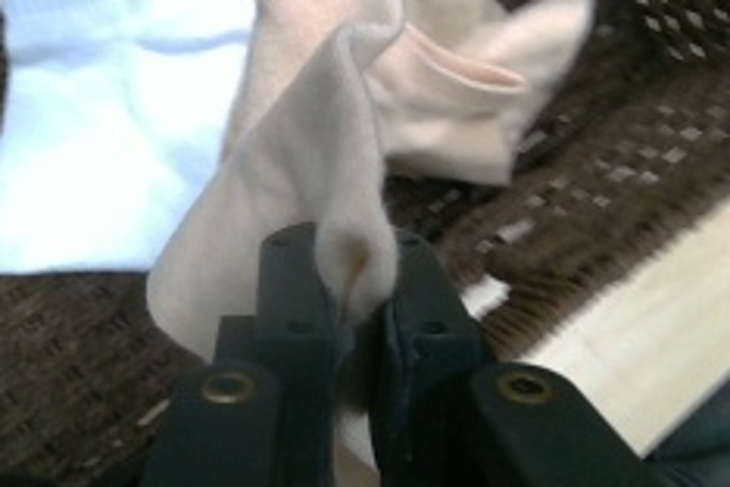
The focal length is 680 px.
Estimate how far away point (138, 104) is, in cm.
24.6
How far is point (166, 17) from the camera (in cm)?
23.9
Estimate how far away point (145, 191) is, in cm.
24.7
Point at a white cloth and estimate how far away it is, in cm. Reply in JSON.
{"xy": [126, 7], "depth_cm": 23.6}
